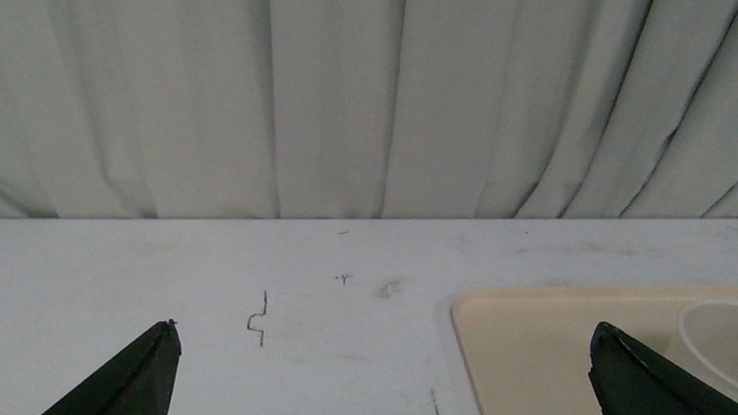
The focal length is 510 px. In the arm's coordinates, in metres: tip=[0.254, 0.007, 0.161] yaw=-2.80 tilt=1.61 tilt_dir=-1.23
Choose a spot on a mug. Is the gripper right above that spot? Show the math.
Mug: at (715, 337)
Where the gripper would land: below the picture
Offset right in the picture ≈ 0.278 m
Offset up in the picture ≈ 0.204 m
Picture right, in the arm's axes = (cos(yaw), sin(yaw)) = (cos(-2.80), sin(-2.80)) = (-0.942, -0.335)
Picture up, in the arm's axes = (-sin(yaw), cos(yaw)) = (0.335, -0.942)
Move = offset right × picture right + offset up × picture up = 0.278 × (-0.942, -0.335) + 0.204 × (0.335, -0.942) = (-0.194, -0.285) m
New position = tip + move = (0.254, 0.007) + (-0.194, -0.285) = (0.060, -0.278) m
Length of the move = √((-0.194)² + (-0.285)²) = 0.345 m
Lined up (within 0.02 m)? 0.345 ≥ 0.02, so no
